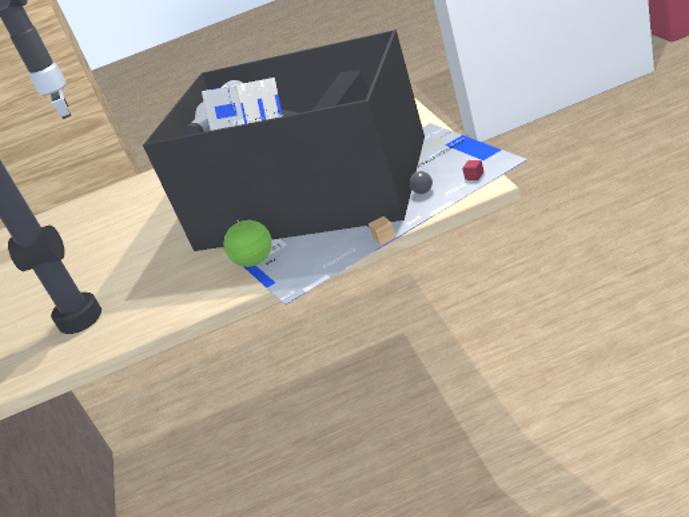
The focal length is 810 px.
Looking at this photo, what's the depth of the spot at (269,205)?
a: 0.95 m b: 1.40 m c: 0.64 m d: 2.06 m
b: 1.40 m
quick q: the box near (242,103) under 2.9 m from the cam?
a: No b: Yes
b: Yes
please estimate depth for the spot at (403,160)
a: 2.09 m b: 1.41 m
b: 1.41 m
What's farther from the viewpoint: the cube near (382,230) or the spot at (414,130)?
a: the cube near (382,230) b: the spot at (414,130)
b: the spot at (414,130)
